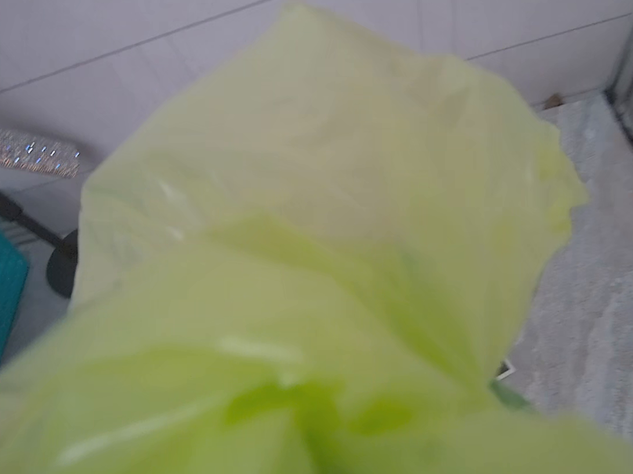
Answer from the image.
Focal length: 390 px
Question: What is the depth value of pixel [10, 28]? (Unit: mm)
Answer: 446 millimetres

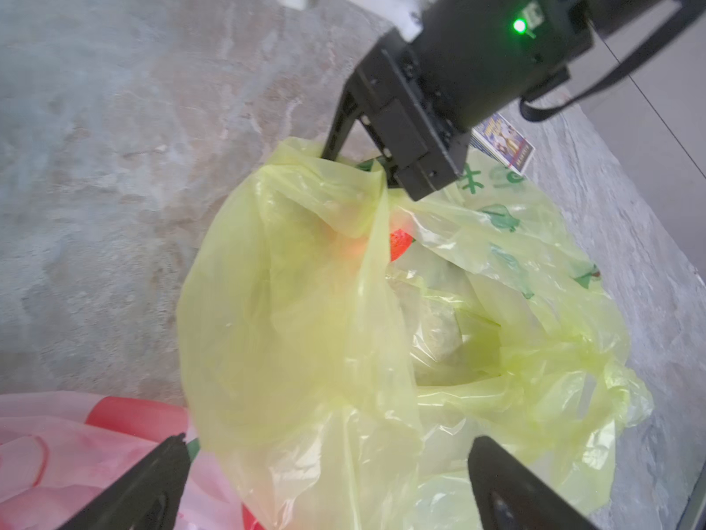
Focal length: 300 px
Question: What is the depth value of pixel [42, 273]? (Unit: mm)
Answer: 177 millimetres

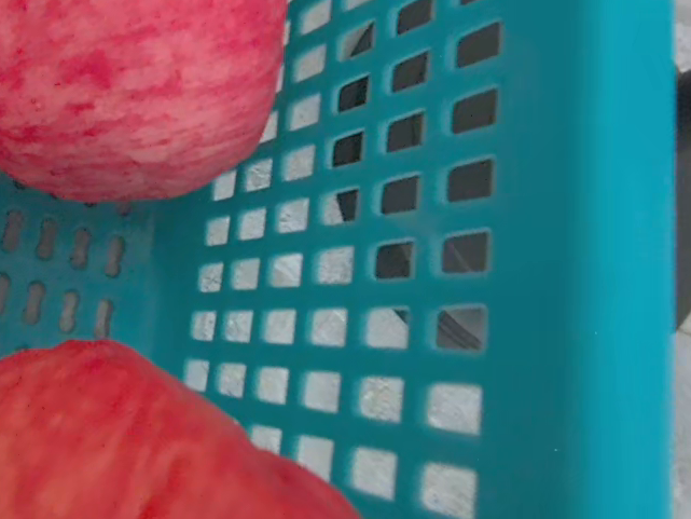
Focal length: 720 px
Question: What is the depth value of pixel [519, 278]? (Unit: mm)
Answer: 110 millimetres

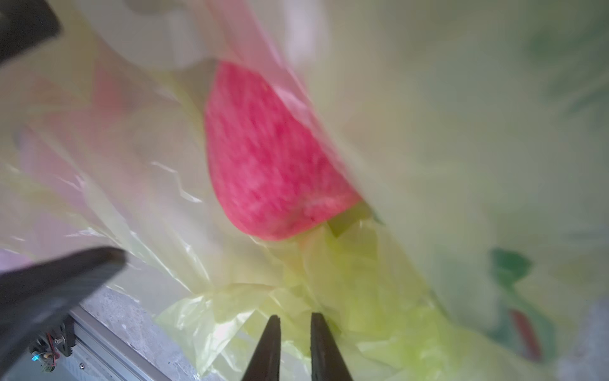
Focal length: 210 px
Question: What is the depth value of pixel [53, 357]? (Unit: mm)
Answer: 357 millimetres

